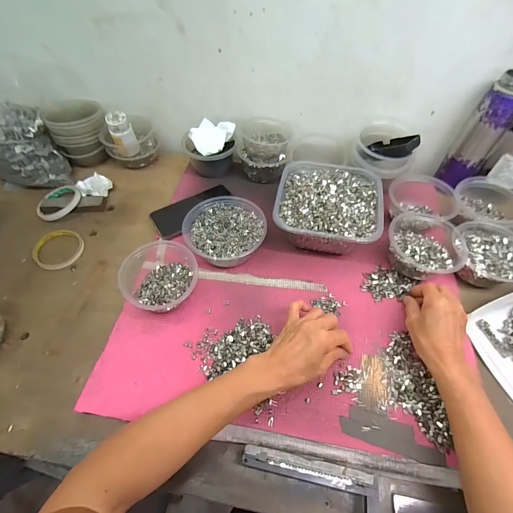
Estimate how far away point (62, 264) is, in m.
0.539
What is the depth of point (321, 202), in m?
0.492
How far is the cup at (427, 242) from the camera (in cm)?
49.5
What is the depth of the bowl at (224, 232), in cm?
51.9
